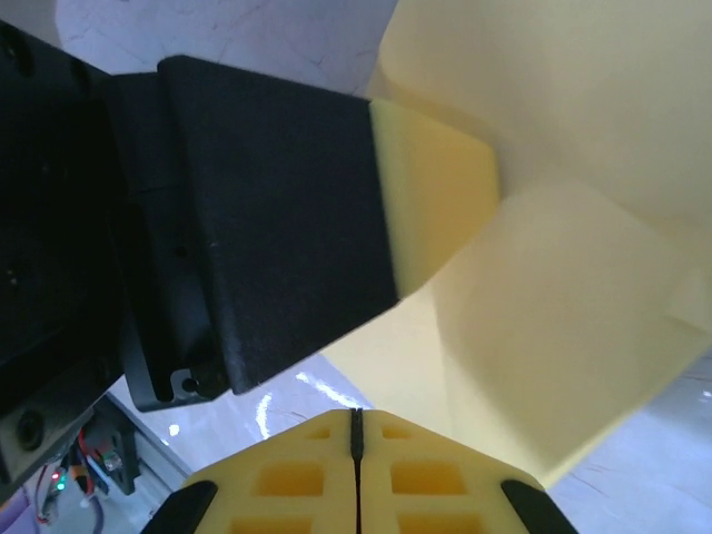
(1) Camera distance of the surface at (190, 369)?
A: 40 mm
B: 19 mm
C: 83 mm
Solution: C: 83 mm
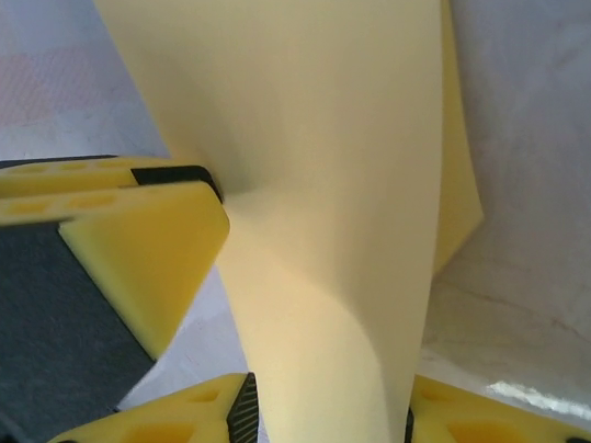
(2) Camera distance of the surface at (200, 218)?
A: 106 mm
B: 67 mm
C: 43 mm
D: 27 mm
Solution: A: 106 mm
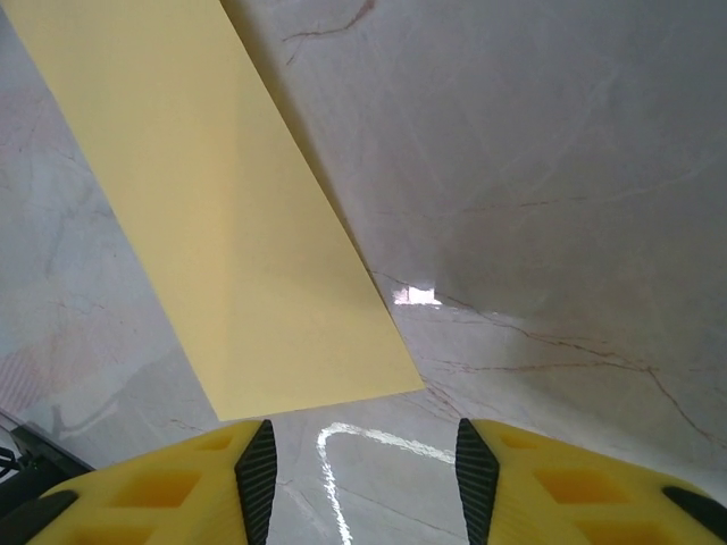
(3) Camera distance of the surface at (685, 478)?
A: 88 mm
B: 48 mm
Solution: A: 88 mm
